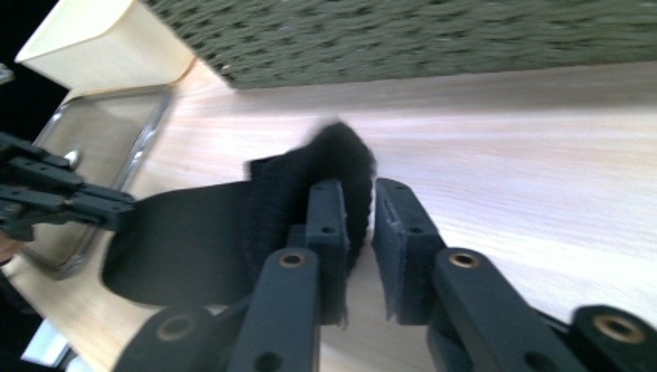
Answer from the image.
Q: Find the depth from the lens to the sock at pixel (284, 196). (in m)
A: 0.112
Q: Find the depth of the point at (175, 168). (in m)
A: 0.280
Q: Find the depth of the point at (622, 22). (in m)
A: 0.127
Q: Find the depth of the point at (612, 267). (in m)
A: 0.116
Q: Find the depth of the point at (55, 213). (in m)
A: 0.221
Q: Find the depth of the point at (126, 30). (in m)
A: 0.293
